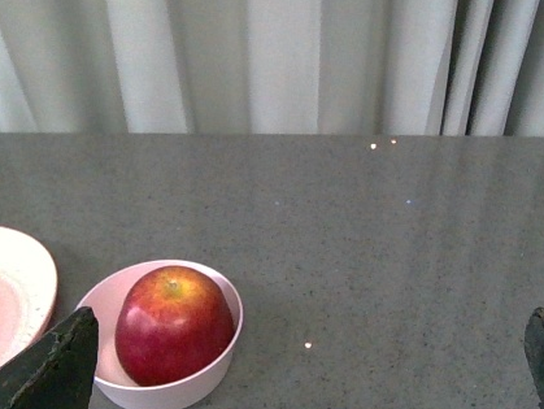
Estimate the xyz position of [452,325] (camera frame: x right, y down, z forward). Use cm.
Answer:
(14.8, 9.9, 42.4)

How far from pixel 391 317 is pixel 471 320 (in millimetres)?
67

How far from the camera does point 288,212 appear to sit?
22.27 inches

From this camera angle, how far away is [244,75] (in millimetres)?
700

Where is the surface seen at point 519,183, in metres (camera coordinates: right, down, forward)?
(0.297, -0.025, 0.619)

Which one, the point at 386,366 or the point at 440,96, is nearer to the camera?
the point at 386,366

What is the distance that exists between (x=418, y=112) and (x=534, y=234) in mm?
231

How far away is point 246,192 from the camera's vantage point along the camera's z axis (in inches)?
23.67

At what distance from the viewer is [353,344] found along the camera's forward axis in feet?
1.334

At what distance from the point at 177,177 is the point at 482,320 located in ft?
1.246

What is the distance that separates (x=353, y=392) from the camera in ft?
1.213

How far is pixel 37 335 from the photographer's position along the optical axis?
398 millimetres

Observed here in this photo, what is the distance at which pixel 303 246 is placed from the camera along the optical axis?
1.689 ft

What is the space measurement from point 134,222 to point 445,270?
32.0 cm

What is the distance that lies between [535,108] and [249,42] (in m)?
0.388

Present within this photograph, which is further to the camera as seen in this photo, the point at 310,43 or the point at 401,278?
the point at 310,43

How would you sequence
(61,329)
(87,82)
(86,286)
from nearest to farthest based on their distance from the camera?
(61,329) < (86,286) < (87,82)

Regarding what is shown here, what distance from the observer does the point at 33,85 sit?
696mm

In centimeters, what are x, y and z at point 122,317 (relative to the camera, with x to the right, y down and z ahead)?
(-10.2, 7.7, 35.0)

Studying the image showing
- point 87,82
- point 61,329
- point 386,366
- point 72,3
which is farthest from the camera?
point 87,82

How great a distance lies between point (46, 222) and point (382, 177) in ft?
1.281

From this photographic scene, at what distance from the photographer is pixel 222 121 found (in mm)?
750

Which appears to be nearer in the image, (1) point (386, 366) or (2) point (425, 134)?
(1) point (386, 366)
